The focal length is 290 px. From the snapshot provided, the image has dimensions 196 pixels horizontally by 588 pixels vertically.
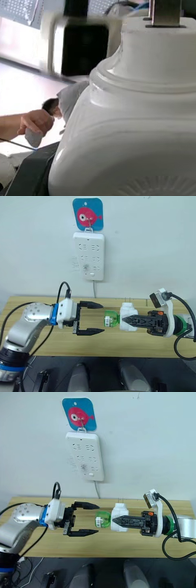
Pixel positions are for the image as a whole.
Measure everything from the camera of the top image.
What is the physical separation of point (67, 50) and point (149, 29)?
0.133 m

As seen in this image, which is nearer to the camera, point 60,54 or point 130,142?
point 130,142

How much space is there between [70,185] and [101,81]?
0.026m

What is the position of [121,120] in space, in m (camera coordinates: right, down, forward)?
(0.005, 0.005, 0.064)

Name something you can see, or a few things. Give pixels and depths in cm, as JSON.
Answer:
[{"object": "heater", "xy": [164, 182], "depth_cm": 6.5}]

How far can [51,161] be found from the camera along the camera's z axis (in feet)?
0.258

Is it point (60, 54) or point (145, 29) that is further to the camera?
point (60, 54)

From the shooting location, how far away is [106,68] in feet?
0.251

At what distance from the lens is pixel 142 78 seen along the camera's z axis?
0.222 feet

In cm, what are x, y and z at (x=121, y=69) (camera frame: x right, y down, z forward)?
(0.6, -0.7, 7.1)

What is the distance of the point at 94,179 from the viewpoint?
64 millimetres

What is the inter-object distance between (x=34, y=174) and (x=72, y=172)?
1.4 centimetres

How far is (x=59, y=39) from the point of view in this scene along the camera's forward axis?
0.193 metres

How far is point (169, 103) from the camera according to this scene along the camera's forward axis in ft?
0.209

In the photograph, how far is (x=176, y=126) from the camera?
62 mm

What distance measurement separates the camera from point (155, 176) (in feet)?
0.211

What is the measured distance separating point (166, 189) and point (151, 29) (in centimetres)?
3.7
